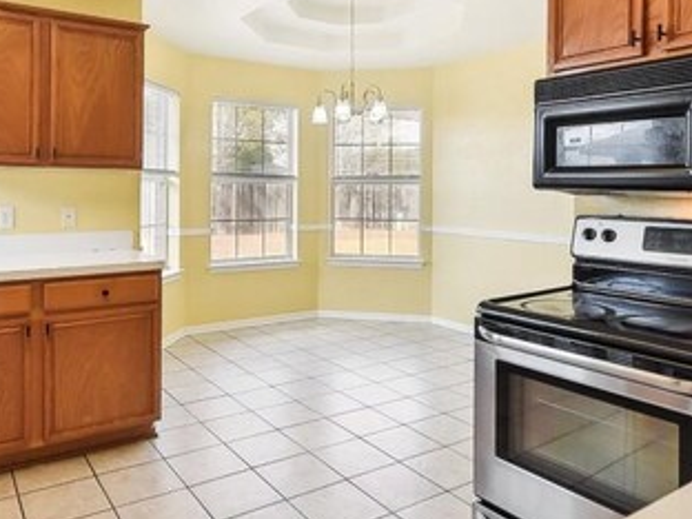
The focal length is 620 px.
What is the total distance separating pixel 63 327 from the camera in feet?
9.40

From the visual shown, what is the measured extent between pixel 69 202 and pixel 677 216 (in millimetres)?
2971

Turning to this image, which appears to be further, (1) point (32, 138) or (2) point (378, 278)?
(2) point (378, 278)

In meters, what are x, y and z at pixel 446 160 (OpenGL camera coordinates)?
(0.93, 0.95, -5.79)

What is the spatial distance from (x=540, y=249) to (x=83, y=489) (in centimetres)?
374

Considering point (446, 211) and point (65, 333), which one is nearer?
point (65, 333)

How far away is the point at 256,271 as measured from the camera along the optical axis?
577cm

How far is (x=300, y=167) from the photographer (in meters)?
5.91

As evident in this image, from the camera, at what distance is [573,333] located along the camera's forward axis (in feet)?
6.26

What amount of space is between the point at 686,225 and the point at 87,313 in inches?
99.9

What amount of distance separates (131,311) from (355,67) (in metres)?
3.62

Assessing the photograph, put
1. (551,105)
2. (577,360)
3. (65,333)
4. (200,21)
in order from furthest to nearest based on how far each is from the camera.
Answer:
(200,21) > (65,333) > (551,105) > (577,360)

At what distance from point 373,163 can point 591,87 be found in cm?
385

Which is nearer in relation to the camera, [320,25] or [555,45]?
[555,45]

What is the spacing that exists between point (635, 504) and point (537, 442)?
329mm

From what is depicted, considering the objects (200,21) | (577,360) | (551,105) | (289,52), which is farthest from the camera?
(289,52)

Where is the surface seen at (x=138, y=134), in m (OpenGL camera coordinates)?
(-1.17, 0.71, -3.36)

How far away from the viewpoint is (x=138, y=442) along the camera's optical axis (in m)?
3.21

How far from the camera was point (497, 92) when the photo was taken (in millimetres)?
5259

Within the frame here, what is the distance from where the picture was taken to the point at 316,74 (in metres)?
5.84

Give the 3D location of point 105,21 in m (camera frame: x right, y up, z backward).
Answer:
(-1.30, 1.29, -3.15)

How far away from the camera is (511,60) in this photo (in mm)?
5127

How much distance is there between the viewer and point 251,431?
3.42 metres
